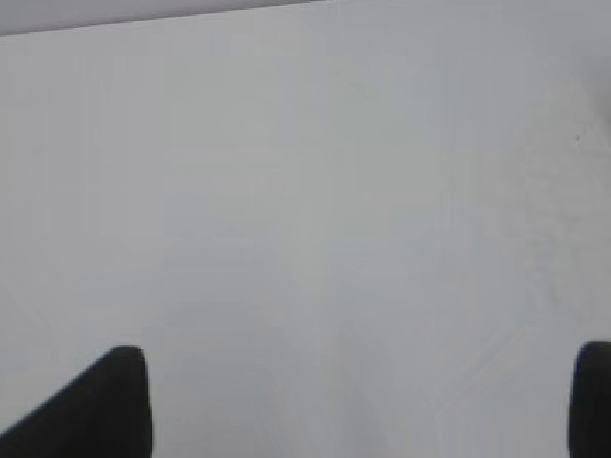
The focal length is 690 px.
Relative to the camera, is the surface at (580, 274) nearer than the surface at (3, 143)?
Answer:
yes
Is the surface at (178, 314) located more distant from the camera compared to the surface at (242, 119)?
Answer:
no
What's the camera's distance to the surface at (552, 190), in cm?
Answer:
49.6 centimetres
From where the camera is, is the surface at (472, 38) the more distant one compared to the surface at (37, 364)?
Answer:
yes
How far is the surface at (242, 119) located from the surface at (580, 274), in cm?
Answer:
30.2 centimetres
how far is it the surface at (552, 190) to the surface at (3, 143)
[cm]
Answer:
44.5 centimetres
